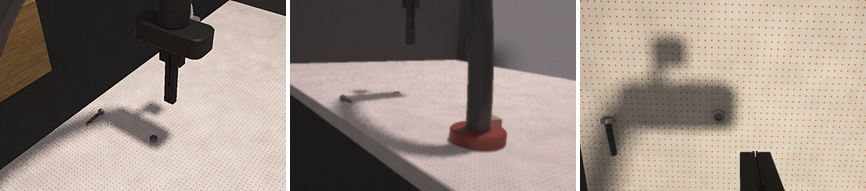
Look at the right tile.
The left/right gap between the gripper fingers and the nut measures 0.040 m left.
The Euclidean distance from the gripper fingertips to the bolt is 0.213 m.
